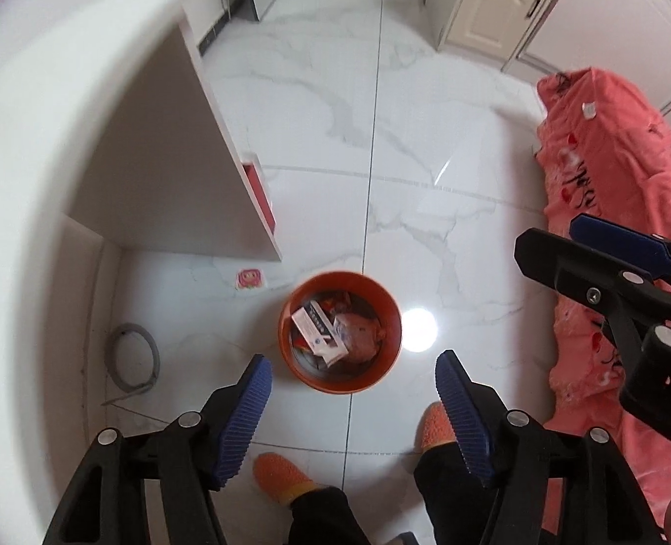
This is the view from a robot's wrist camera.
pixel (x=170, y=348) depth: 0.739 m
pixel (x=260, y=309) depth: 0.775 m
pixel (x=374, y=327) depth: 0.693 m
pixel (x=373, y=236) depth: 0.834 m
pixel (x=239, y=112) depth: 0.928 m
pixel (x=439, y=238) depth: 0.839 m
